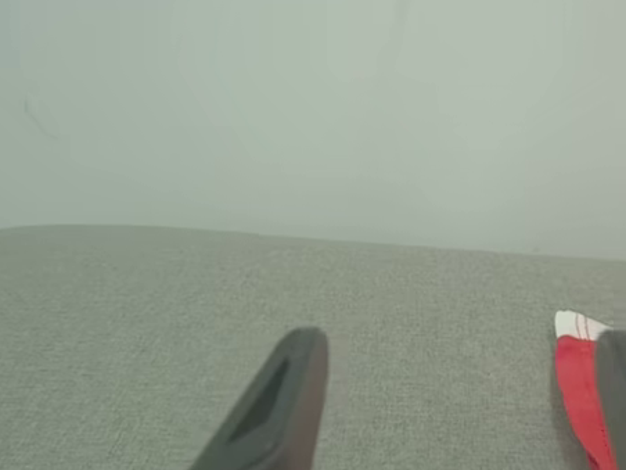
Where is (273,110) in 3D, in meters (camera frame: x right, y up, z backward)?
(-0.032, 0.112, -0.644)

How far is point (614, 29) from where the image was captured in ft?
1.872

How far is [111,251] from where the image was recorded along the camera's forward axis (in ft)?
1.544

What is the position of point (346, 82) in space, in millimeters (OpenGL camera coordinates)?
(33, 136, -625)

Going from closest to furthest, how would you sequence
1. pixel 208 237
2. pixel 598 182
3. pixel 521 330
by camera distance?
1. pixel 521 330
2. pixel 208 237
3. pixel 598 182

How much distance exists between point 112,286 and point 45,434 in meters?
0.137

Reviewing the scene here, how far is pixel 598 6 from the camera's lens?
566mm

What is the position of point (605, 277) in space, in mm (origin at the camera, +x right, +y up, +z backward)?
(192, -26, -417)

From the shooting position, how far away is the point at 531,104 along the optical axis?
1.985ft

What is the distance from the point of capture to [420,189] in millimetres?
648

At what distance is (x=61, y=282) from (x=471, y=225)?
38.0cm

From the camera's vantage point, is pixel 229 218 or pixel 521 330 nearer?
pixel 521 330

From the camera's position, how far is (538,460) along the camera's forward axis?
25.7 cm

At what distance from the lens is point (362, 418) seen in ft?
0.945

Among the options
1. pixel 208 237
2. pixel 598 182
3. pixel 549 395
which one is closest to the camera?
pixel 549 395

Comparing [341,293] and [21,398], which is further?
[341,293]

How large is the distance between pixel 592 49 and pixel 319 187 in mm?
279

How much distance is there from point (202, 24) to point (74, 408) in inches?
16.09

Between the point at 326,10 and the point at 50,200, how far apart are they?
32.6cm

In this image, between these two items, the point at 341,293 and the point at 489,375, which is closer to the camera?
the point at 489,375

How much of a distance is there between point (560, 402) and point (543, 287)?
0.124 m

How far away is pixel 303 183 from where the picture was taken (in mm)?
664

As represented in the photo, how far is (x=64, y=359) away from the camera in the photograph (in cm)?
34.6
